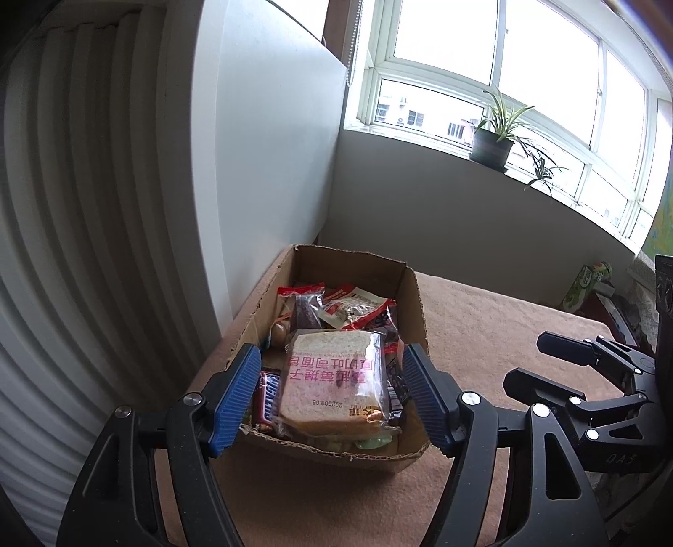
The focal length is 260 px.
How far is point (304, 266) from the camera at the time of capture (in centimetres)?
36.6

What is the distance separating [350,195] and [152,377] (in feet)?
2.418

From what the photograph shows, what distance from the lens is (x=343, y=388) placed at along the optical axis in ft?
0.634

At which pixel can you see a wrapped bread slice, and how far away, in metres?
(332,379), 0.201 metres

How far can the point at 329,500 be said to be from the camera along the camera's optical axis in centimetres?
15.6

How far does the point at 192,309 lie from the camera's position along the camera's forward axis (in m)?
0.264

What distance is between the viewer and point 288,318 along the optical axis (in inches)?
11.32

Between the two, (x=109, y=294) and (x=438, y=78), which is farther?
(x=438, y=78)

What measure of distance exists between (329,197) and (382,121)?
2.804ft

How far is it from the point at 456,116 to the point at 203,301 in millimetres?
1591

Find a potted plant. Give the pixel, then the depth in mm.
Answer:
(492, 145), 611 mm

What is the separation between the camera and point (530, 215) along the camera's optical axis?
0.688m

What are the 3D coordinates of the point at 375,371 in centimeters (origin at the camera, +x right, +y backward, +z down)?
(3.8, -21.3, 7.9)

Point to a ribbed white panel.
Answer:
(84,211)

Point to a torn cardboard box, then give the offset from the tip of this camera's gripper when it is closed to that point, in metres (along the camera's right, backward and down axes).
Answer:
(414, 303), offset (0.098, -0.164, -0.007)

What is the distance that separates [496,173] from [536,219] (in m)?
0.239

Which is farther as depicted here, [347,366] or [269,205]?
[269,205]

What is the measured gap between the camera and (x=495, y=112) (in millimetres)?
602

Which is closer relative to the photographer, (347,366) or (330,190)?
(347,366)

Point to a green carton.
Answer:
[585,286]

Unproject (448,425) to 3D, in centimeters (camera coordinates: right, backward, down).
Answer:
(3.6, -6.5, 4.5)

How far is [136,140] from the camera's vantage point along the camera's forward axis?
154 mm
